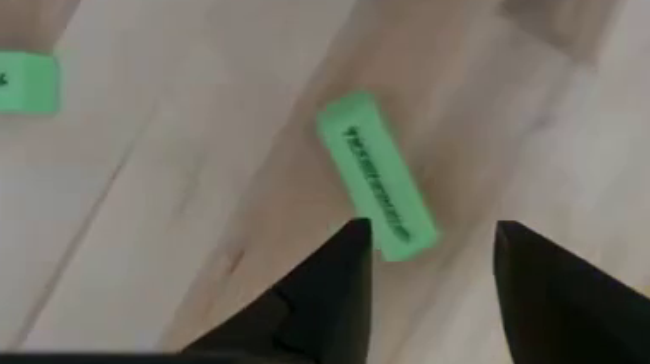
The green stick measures 2.0 cm across.
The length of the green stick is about 5.7 cm.
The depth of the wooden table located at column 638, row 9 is 19.2 cm.
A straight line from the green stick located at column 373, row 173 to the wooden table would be 10.8 cm long.
